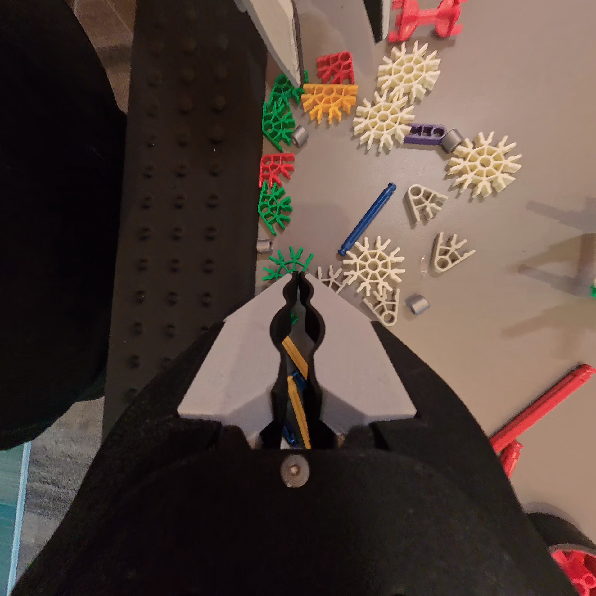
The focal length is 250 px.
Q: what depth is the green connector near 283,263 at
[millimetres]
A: 168 mm
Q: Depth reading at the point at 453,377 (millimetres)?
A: 151 mm
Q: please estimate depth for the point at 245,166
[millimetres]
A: 167 mm
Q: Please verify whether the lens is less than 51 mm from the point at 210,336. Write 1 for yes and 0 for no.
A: 0
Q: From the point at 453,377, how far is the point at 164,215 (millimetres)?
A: 211 mm
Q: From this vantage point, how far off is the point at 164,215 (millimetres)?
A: 168 mm
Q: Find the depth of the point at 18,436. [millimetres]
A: 162 mm
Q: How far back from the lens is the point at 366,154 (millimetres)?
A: 168 mm
